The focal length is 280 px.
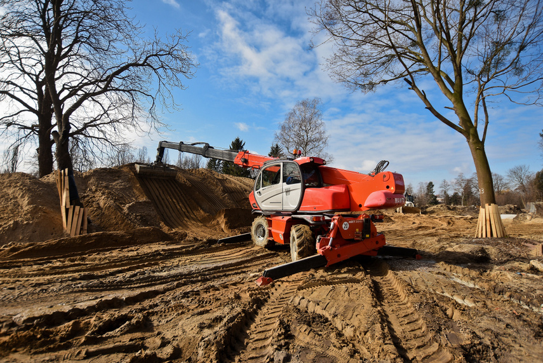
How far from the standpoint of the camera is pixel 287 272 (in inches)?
198

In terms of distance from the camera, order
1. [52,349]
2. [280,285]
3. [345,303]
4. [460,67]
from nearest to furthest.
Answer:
[52,349] < [345,303] < [280,285] < [460,67]

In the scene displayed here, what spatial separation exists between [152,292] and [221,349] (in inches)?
84.4

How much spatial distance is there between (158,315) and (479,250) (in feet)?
23.2

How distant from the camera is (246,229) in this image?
12.1m

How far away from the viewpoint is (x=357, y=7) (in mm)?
9836

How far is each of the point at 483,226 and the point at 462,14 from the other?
6736mm

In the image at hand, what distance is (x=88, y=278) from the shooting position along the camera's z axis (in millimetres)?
5094

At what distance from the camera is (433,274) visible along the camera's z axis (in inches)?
208

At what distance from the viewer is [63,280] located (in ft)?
16.1

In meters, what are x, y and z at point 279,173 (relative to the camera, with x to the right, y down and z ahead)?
(0.22, -0.22, 7.43)

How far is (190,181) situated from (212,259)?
353 inches

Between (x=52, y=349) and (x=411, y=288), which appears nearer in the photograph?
(x=52, y=349)

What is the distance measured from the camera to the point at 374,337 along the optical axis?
9.75ft

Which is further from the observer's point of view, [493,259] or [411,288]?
[493,259]

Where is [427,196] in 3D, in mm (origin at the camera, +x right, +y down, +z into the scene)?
(35403, 3310, 64438)

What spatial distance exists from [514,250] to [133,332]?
819cm

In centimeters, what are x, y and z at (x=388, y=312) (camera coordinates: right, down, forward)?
(152, 169, 368)

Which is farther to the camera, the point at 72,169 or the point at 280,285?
the point at 72,169

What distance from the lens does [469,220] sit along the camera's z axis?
15.8 metres

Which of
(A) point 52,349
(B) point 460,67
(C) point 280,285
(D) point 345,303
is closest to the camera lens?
(A) point 52,349

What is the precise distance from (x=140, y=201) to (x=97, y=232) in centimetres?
373

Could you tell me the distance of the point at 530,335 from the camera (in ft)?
9.94
